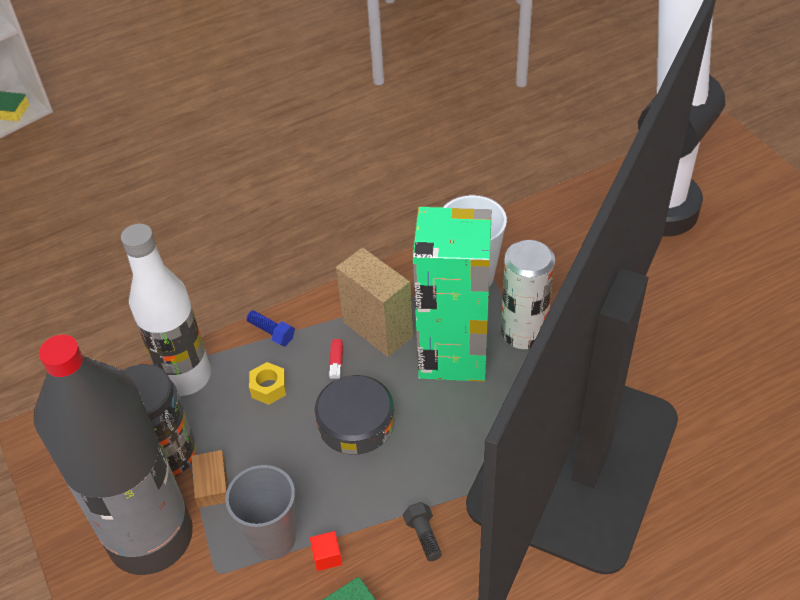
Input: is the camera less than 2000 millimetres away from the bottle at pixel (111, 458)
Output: yes
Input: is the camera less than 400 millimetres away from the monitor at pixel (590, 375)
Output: no
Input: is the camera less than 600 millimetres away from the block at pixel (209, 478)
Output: no
